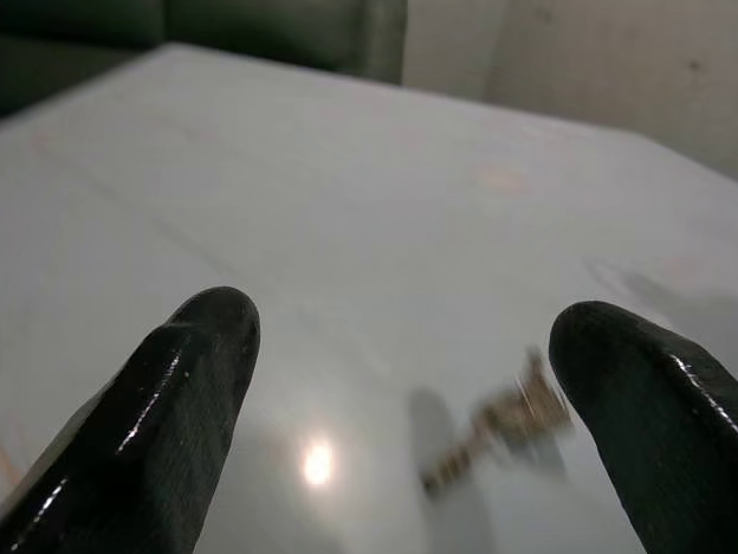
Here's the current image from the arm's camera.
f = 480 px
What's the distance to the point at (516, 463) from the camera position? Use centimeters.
16.1 cm
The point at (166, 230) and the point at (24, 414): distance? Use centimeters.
12.5 cm
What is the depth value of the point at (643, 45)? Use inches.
36.7 in
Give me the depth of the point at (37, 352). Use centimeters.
16.6 cm
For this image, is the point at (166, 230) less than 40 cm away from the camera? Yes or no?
Yes
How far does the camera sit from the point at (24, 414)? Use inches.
5.7 in
